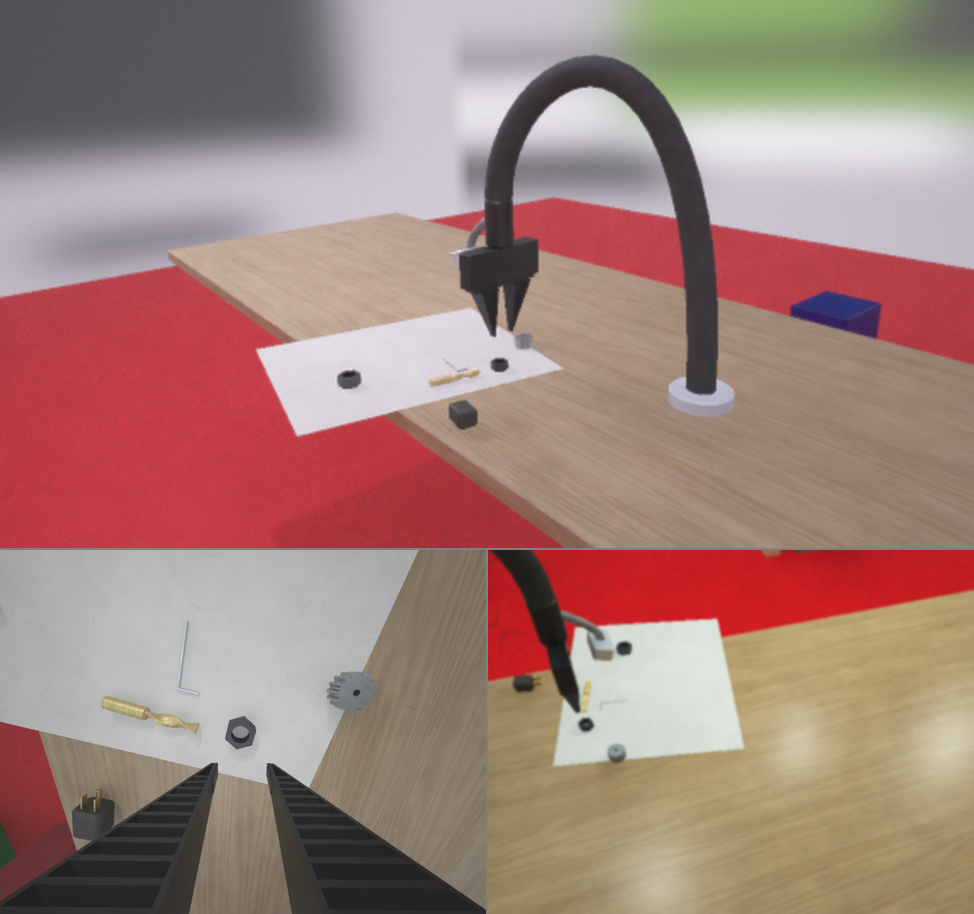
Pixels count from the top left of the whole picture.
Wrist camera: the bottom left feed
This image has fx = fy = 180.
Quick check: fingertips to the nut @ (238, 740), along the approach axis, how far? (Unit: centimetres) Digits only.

5.4

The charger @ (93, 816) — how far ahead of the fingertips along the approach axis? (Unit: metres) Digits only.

0.036

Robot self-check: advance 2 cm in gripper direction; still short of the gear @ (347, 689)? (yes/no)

Yes

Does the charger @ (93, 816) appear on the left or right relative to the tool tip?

left

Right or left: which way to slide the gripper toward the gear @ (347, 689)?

right

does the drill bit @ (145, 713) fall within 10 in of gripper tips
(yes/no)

Yes

